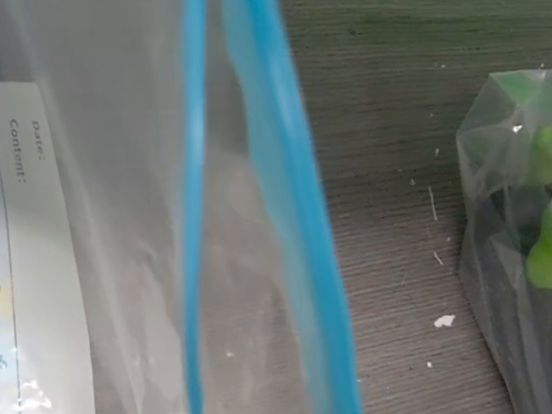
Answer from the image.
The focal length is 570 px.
Looking through the camera, the point at (0,348) is about 19.8 cm away.
From the point at (437,85) to the point at (0,348) it is 23.8 cm.
The 3D distance between the point at (474,388) and the point at (276,159) comes to 27.1 cm.
Comparing the point at (515,387) and the point at (294,232), the smaller distance from the camera belongs to the point at (294,232).
From where the picture was taken, the point at (276,159) is about 8.3 cm away.
From the lens, the point at (30,220) is about 20.4 cm away.
From the lens, the point at (474,388) is about 31.7 cm away.
Measured from the camera, the point at (437,85) is 31.0 cm away.
